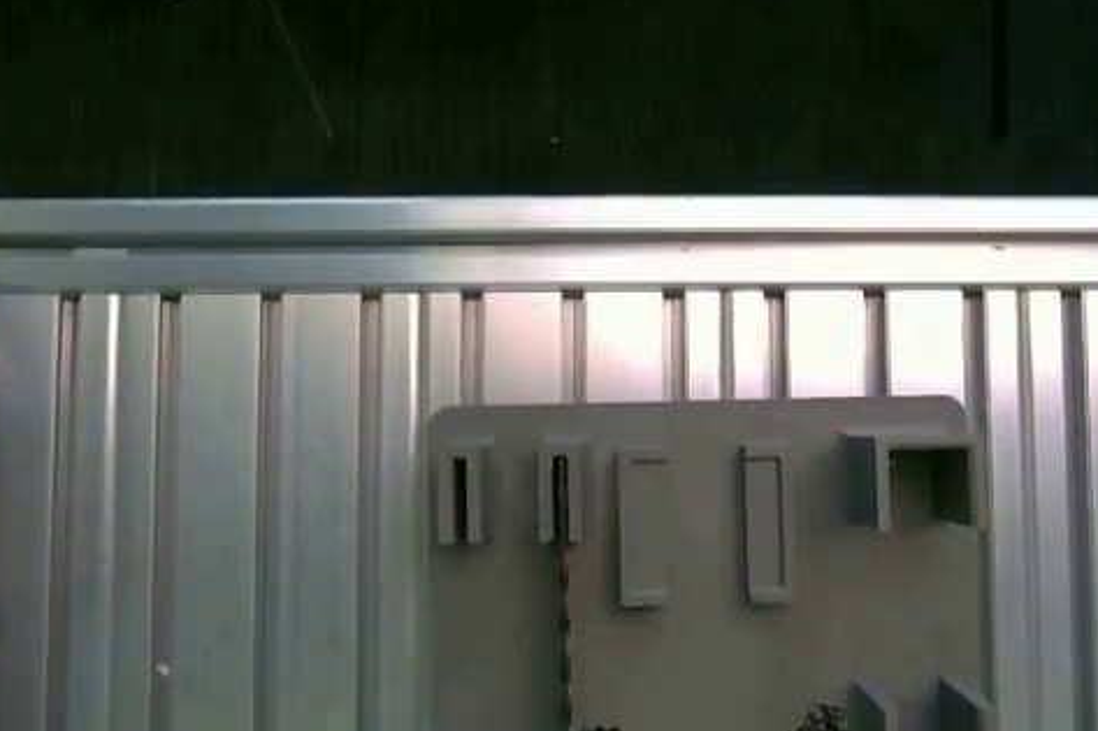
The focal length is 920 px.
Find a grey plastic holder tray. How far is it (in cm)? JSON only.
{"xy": [774, 558], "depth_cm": 34.1}
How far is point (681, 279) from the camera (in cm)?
36.3
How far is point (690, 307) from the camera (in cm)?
36.3
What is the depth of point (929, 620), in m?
0.350
